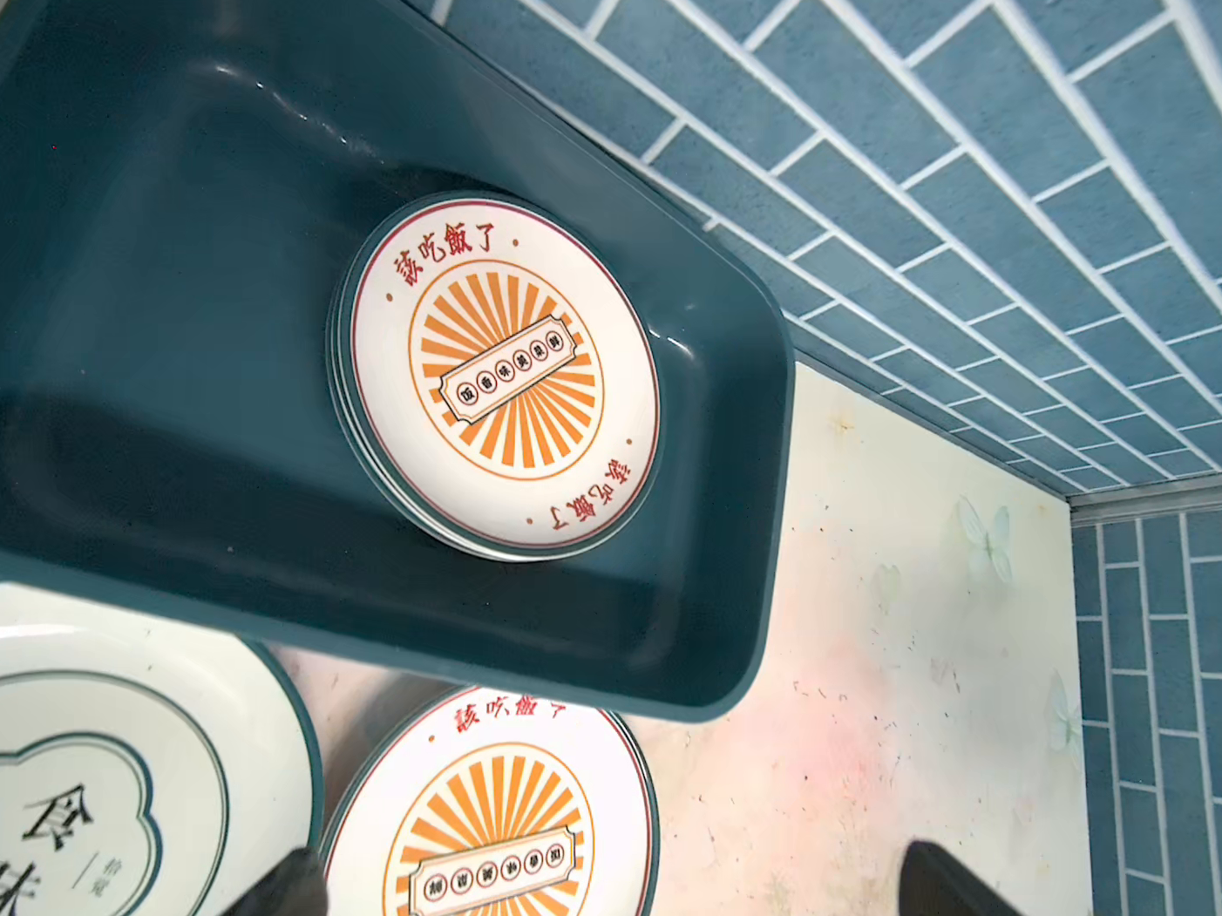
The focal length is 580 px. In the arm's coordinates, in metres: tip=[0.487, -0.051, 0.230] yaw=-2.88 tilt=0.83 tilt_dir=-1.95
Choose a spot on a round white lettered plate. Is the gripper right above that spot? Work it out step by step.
Round white lettered plate: pixel (59, 776)
Going straight down, the gripper lands at: (344, 723)
Gap right in the picture ≈ -0.098 m
Gap up in the picture ≈ -0.010 m
Picture right, in the arm's axes = (cos(yaw), sin(yaw)) = (cos(-2.88), sin(-2.88)) = (-0.966, -0.259)
Picture up, in the arm's axes = (-sin(yaw), cos(yaw)) = (0.259, -0.966)
Move = gap right × picture right + gap up × picture up = -0.098 × (-0.966, -0.259) + (-0.010) × (0.259, -0.966) = (0.092, 0.035) m
Target = tip + move = (0.487, -0.051) + (0.092, 0.035) = (0.579, -0.016) m
Length of the move = √(0.092² + 0.035²) = 0.098 m
Lined up (within 0.02 m)? 0.098 ≥ 0.02, so no
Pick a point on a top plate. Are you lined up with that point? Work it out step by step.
Top plate: pixel (495, 347)
Going straight down, the gripper lands at: (344, 723)
Gap right in the picture ≈ 0.054 m
Gap up in the picture ≈ 0.175 m
Picture right, in the arm's axes = (cos(yaw), sin(yaw)) = (cos(-2.88), sin(-2.88)) = (-0.966, -0.259)
Picture up, in the arm's axes = (-sin(yaw), cos(yaw)) = (0.259, -0.966)
Move = gap right × picture right + gap up × picture up = 0.054 × (-0.966, -0.259) + 0.175 × (0.259, -0.966) = (-0.007, -0.183) m
Target = tip + move = (0.487, -0.051) + (-0.007, -0.183) = (0.480, -0.234) m
Length of the move = √((-0.007)² + (-0.183)²) = 0.183 m
Lined up (within 0.02 m)? 0.183 ≥ 0.02, so no
